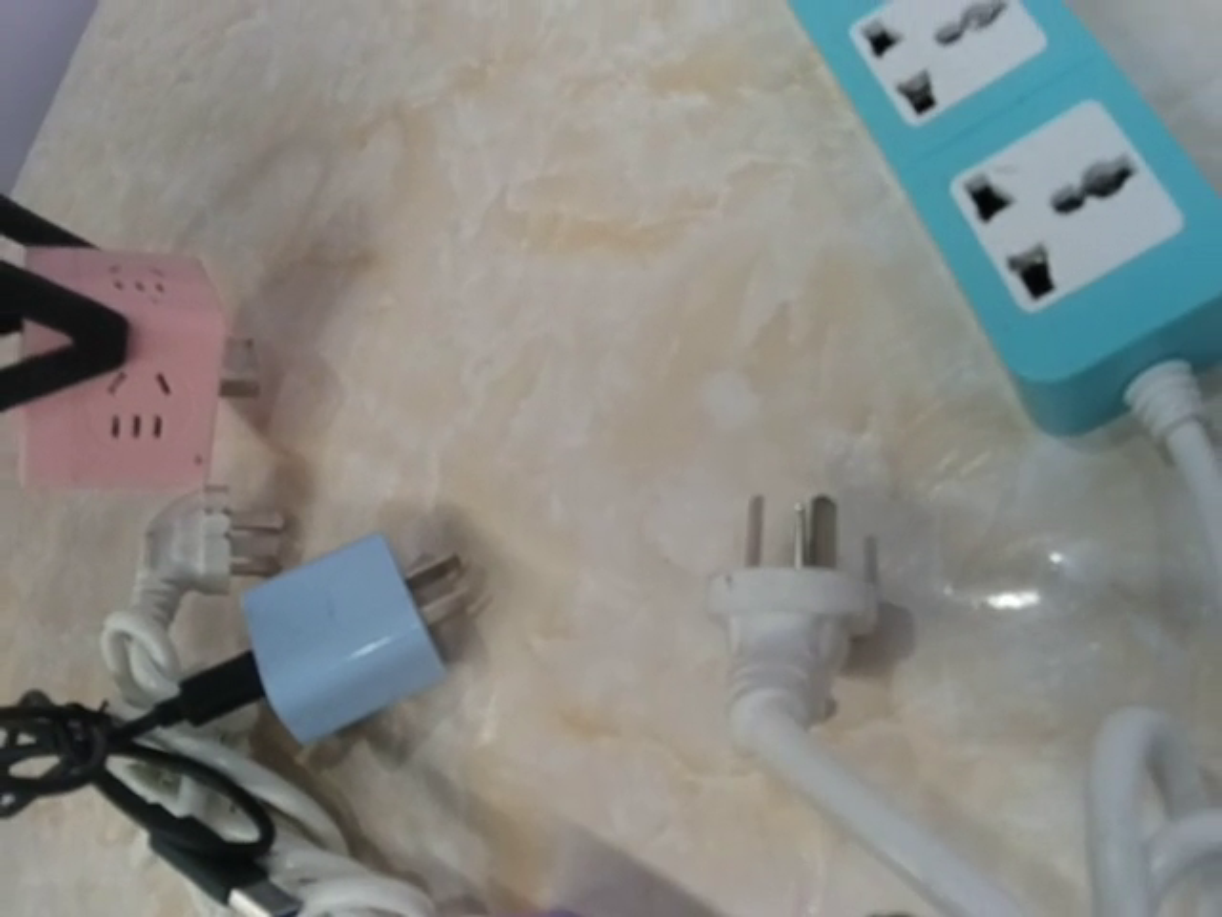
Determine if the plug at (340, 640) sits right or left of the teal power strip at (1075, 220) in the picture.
left
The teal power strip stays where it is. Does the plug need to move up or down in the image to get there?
up
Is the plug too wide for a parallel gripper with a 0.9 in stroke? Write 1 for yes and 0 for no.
1
